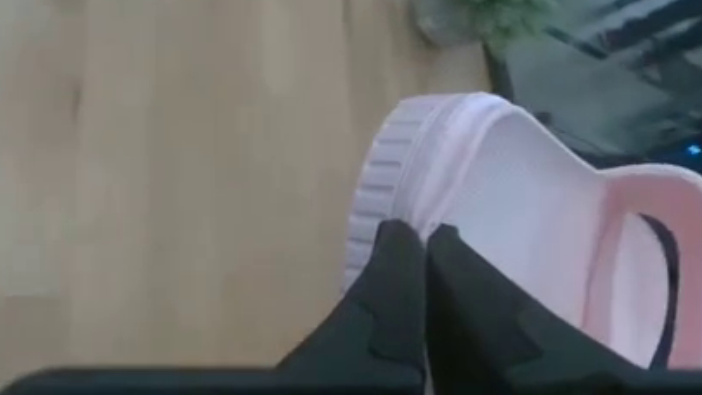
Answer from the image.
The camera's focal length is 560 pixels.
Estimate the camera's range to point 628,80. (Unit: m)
3.050 metres.
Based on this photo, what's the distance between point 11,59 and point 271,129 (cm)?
roughly 18.5 centimetres
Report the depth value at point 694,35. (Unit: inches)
Roughly 117.6 inches from the viewpoint.
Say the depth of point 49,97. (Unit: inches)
It's roughly 13.9 inches from the lens.
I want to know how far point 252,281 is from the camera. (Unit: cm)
Its depth is about 41.6 centimetres.
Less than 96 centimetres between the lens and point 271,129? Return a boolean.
True
